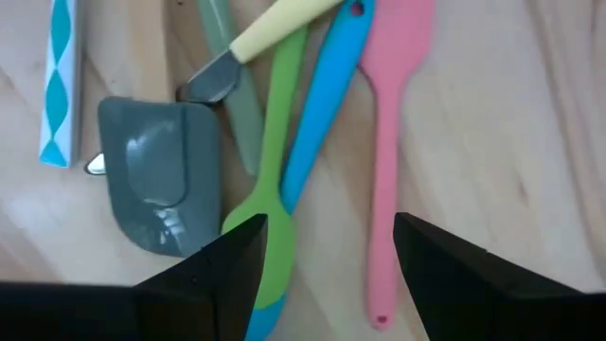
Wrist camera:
### Measured only along the gripper's pointing direction, how far away from the fingertips is the pink spatula?
approximately 0.065 meters

### Before approaching the blue handle at (x=347, y=33), how far must I move horizontally and vertically to be lined up?
right by 0.010 meters; up by 0.065 meters

### Are the gripper and the green spoon at (x=263, y=202) aligned to within 0.049 meters? Return a boolean.
true

### What move in the plane perpendicular to the gripper's axis makes the tool tip face the green handle at (x=240, y=100) head-on?
left by 0.041 meters; up by 0.035 meters

### How far is the cream handle at (x=150, y=75) from the end effector fingertips?
approximately 0.122 meters

### what correction lines the end effector up with the pink spatula? horizontal and vertical
right by 0.036 meters; up by 0.062 meters

